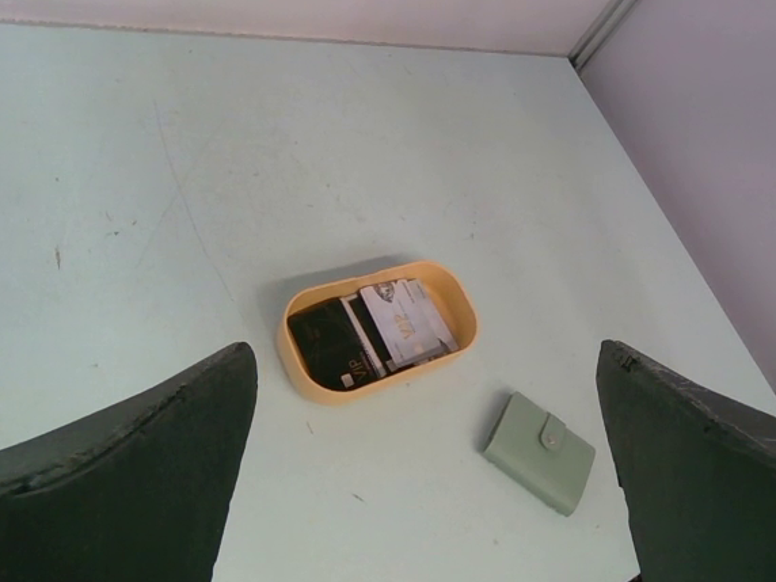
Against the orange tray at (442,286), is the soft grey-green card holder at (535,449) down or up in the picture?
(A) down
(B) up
A
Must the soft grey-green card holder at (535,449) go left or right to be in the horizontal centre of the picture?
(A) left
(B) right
A
